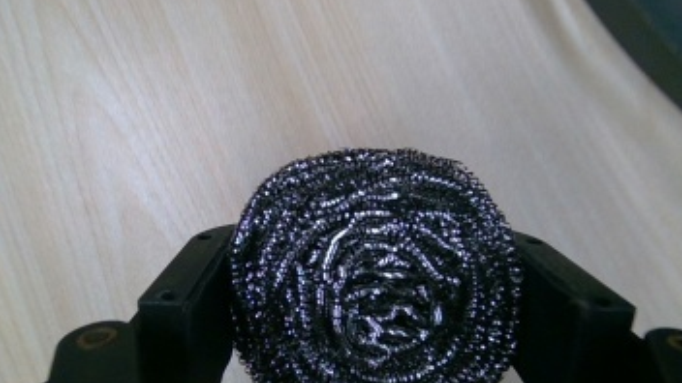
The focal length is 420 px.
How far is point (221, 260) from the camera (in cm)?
8.1
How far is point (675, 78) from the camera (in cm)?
13.2
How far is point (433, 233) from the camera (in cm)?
6.4
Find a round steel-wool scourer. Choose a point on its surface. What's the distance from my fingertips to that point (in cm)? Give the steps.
Where the fingertips would meet: at (354, 246), depth ≈ 11.2 cm
Round steel-wool scourer: at (376, 273), depth ≈ 6.3 cm
Ahead = object depth - fingertip depth = 6.3 - 11.2 = -4.9 cm
Right of the fingertips ≈ 0.0 cm
Down from the fingertips ≈ 0.1 cm
Distance = √(ahead² + right² + down²) = √((-4.9)² + 0.0² + 0.1²) = 4.9 cm
